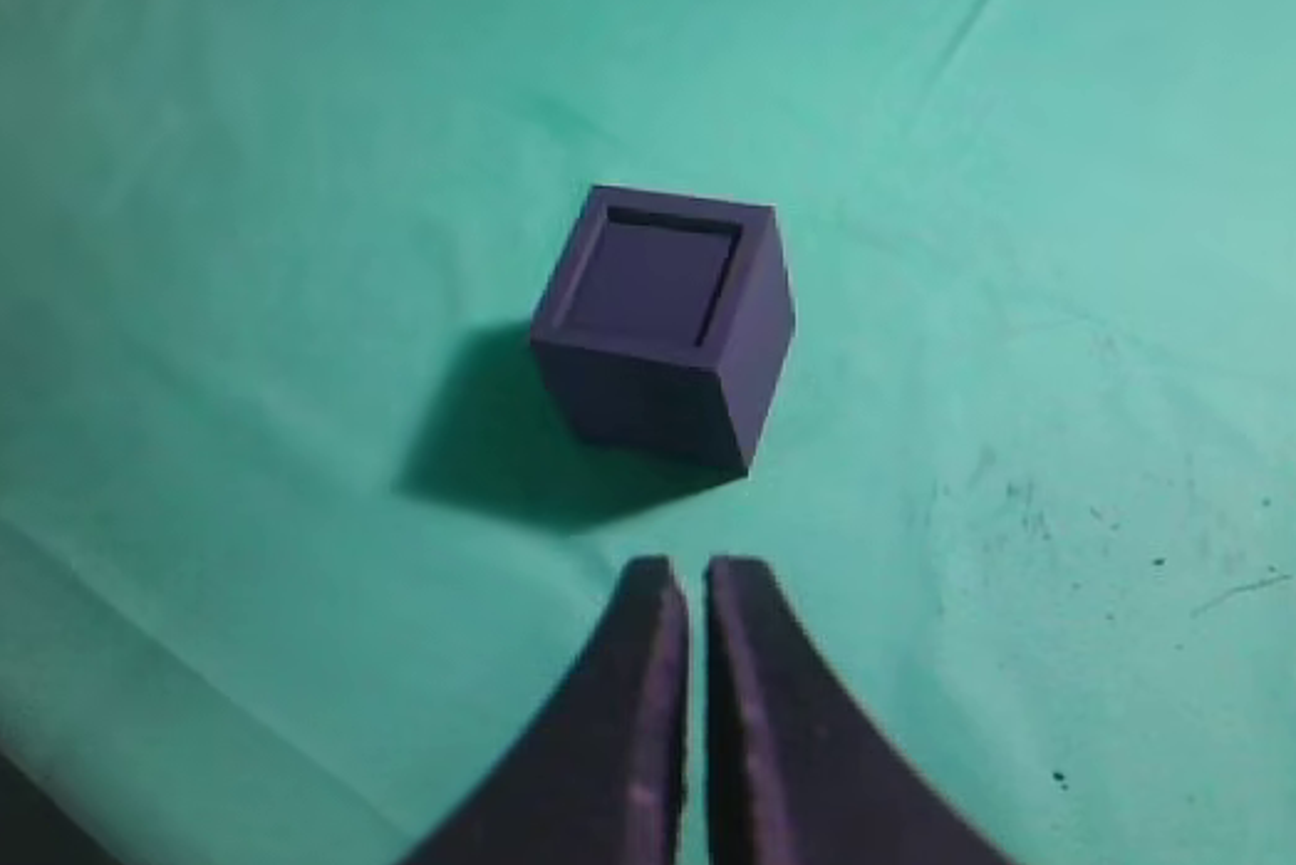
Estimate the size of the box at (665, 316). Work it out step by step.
Actual span: about 11.1 cm
Opposite edges: (630, 448), (697, 199)
Apparent span = sqrt((697 - 630)^2 + (448 - 199)^2) = 258 px
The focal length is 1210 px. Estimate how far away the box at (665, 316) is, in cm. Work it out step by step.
Distance = focal length * actual span / apparent span = 1210 * 11.1 / 258 = 52.1 cm
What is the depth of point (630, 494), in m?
0.520
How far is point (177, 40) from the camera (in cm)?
77.9
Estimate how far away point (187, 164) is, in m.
0.703
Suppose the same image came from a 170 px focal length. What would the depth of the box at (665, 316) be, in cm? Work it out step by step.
Distance = focal length * actual span / apparent span = 170 * 11.1 / 258 = 7.3 cm
